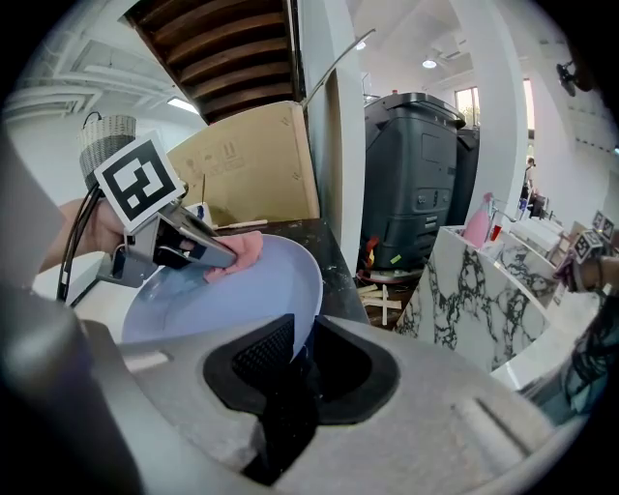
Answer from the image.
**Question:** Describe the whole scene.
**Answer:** A gripper with black jaws is in the foreground, holding the edge of a pale purple plate, while another hand-held gripper with a square black-and-white marker presses a pink cloth onto it. Behind are a big cardboard box and a large dark grey bin beside a white pillar. On the right is a counter or sink with white and black marbled sides, with a pink bottle on top.

**Question:** Order point (309, 276) and point (286, 219) by distance to the camera: which is closest? Reply in plain English.
**Answer:** Point (309, 276) and point (286, 219) differ in depth, and the closer of them is point (309, 276).

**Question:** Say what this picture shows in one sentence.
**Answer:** A wide-angle view from a gripper shows a pale plate being wiped with a pink cloth by a second gripper, in a room with a cardboard box, a dark bin and a marbled counter.

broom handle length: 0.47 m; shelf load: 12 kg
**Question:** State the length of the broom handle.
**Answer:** 0.47 m

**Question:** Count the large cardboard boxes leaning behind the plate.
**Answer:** One cardboard box

**Question:** What's the z-distance of the plate at (253, 296) from the camera? Reply in plain English.
**Answer:** The distance between the lens and the plate at (253, 296) is 162 millimeters.

